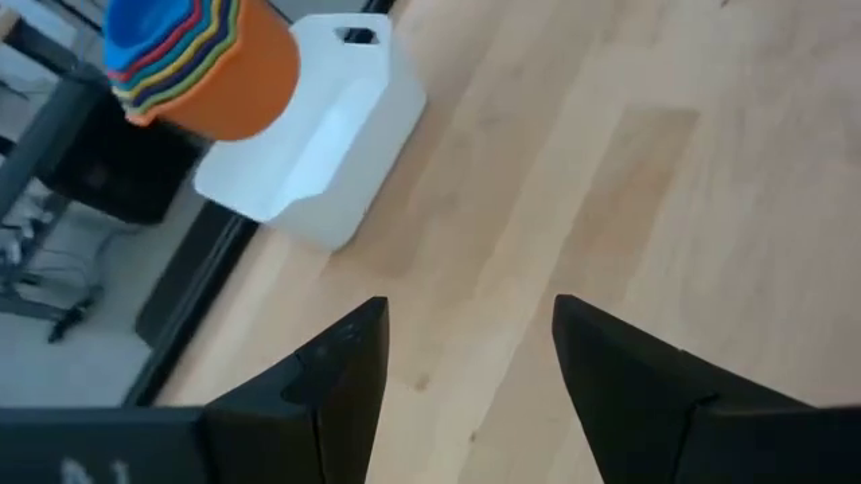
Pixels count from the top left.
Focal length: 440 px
### In the tool frame, what is the left/right and up/down move toward the basket near 312,132?
Shift 14.1 cm to the left and 1.1 cm up.

### how far forward must the claw go to be level with the basket near 312,132
About 38.2 cm along the axis.

